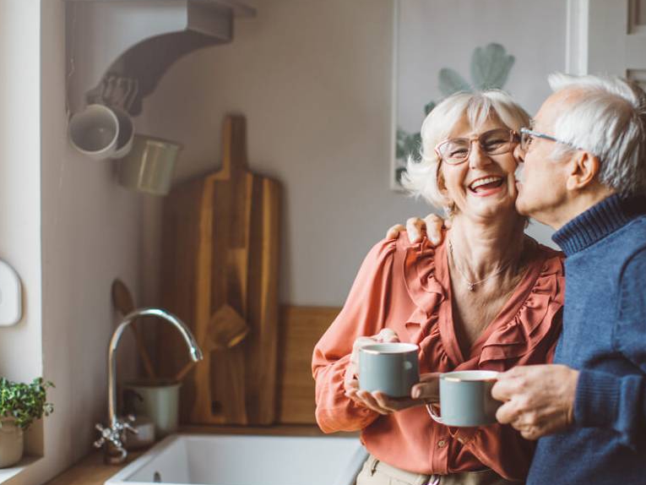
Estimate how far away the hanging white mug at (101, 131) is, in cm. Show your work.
Edges: (67, 131), (135, 131)
Real size ≈ 14.7 cm
Apparent size = 135 - 67 = 68 px
Focal length ≈ 830 px
Distance from the camera = focal length * real size / apparent size = 830 * 14.7 / 68 = 179.4 cm
